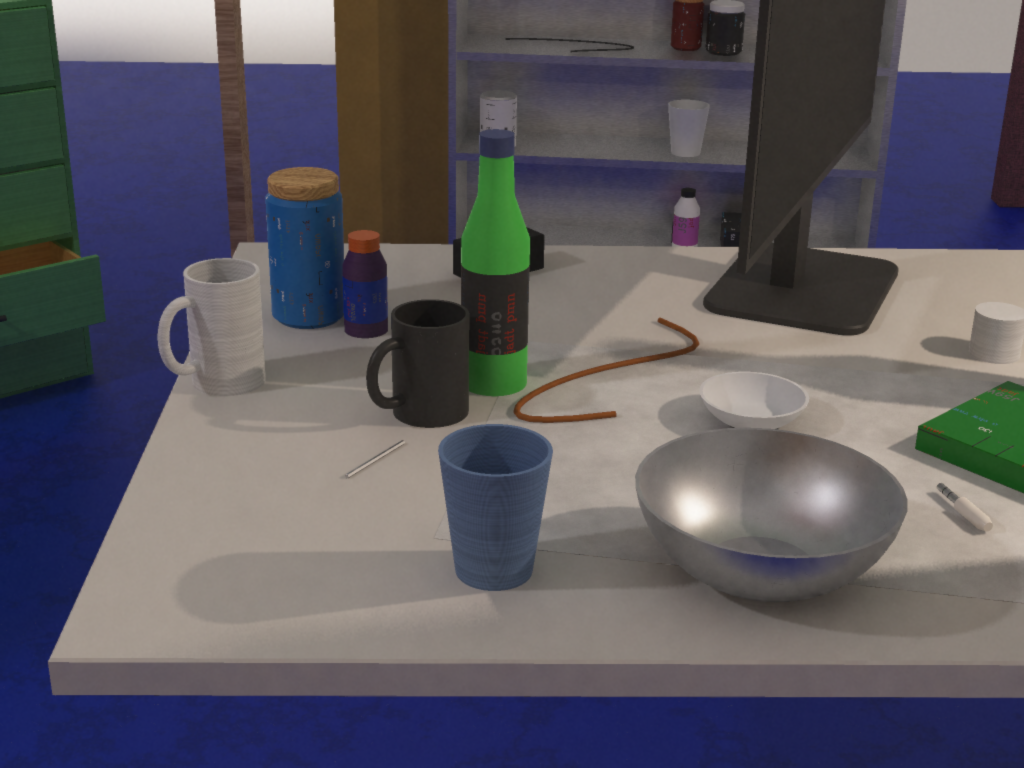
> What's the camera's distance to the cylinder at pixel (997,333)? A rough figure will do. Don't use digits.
one hundred thirty-eight centimetres
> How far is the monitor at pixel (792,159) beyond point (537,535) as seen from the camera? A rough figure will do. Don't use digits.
thirty-five centimetres
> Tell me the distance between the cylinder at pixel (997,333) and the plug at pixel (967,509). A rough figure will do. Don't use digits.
thirty-two centimetres
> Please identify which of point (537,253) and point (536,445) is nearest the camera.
point (536,445)
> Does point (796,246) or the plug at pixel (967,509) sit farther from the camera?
point (796,246)
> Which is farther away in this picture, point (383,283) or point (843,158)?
point (843,158)
